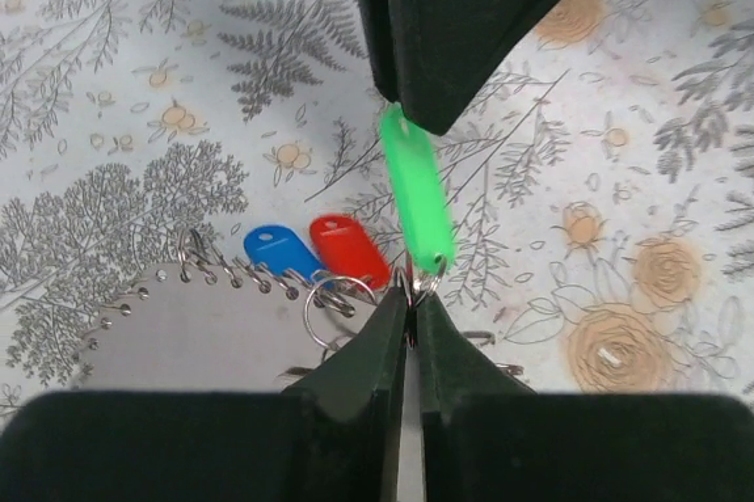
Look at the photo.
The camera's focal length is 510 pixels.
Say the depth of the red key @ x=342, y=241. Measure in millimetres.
Approx. 204mm.
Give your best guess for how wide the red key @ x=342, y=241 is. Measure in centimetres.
Approx. 2.0cm.
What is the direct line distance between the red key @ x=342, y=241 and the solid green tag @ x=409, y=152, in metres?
Approx. 0.073m.
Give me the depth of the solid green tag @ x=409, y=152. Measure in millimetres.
Approx. 142mm.
